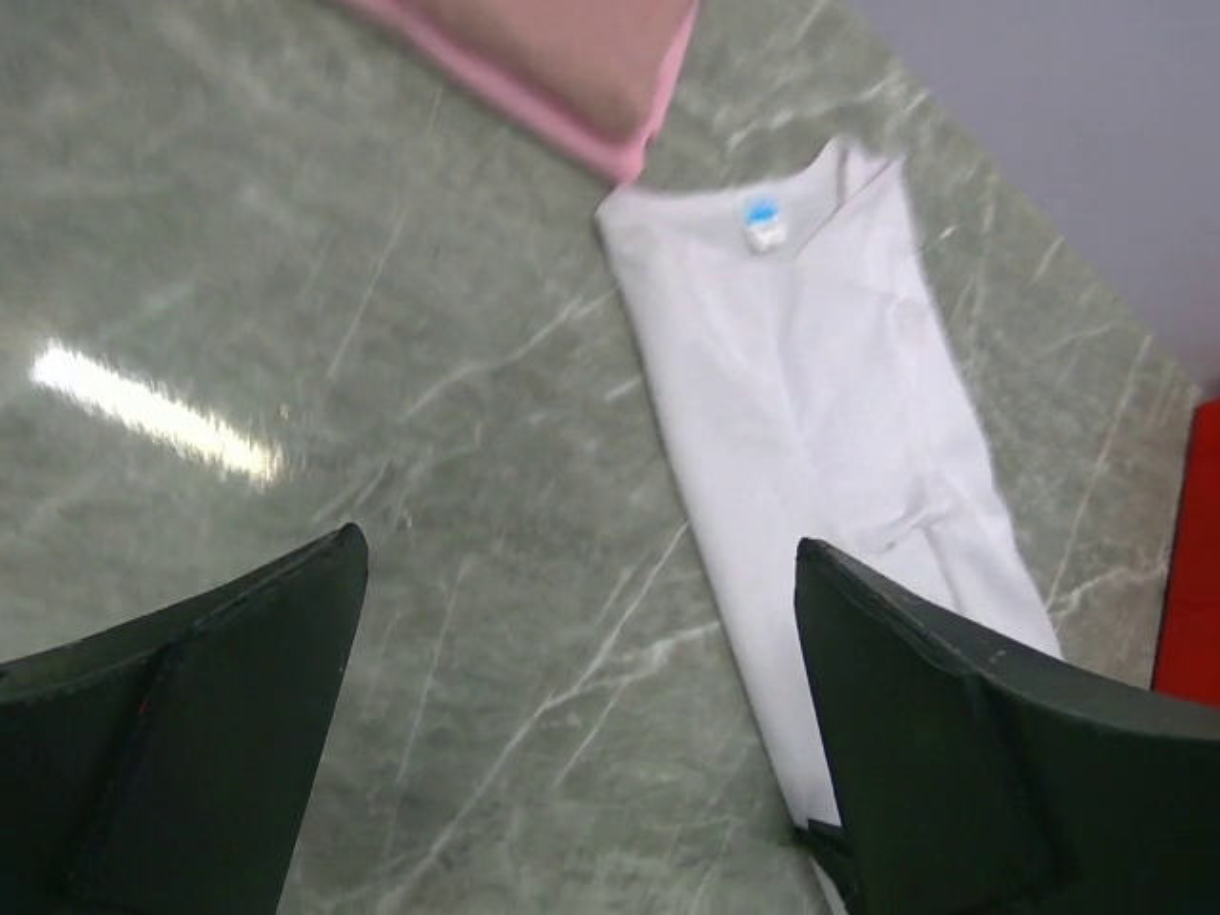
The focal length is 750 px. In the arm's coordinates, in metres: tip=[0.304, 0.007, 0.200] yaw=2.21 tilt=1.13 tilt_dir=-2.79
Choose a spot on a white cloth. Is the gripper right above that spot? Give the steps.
White cloth: at (814, 410)
Where the gripper would land: (361, 567)
Error right in the image ~ 0.254 m
Error up in the image ~ 0.098 m
Image right, in the arm's axes = (cos(yaw), sin(yaw)) = (cos(2.21), sin(2.21)) = (-0.597, 0.803)
Image up, in the arm's axes = (-sin(yaw), cos(yaw)) = (-0.803, -0.597)
Move = error right * image right + error up * image up = 0.254 * (-0.597, 0.803) + 0.098 * (-0.803, -0.597) = (-0.230, 0.145) m
Goal = tip + move = (0.304, 0.007) + (-0.230, 0.145) = (0.074, 0.152) m
Length of the move = sqrt((-0.230)**2 + 0.145**2) = 0.272 m
Lined up (within 0.02 m)? 0.272 >= 0.02, so no
